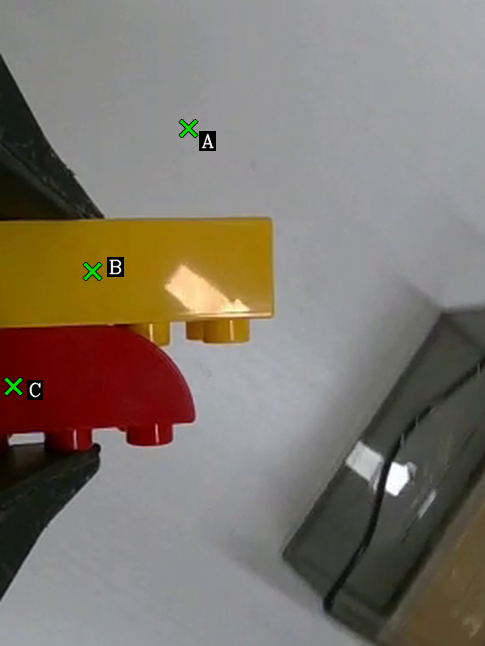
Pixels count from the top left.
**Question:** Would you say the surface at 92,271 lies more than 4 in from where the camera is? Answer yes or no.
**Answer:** yes

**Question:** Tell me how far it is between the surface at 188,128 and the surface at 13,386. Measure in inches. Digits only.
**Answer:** 9.2

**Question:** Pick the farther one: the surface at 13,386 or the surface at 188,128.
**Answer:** surface at 188,128

